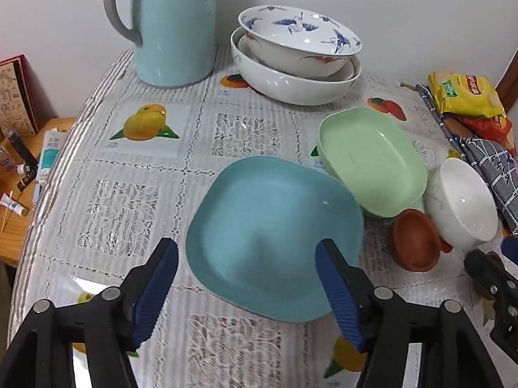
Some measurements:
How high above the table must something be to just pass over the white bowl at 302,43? 9.7 cm
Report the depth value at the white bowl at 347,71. 32.8 cm
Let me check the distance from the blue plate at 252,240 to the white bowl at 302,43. 33.6 cm
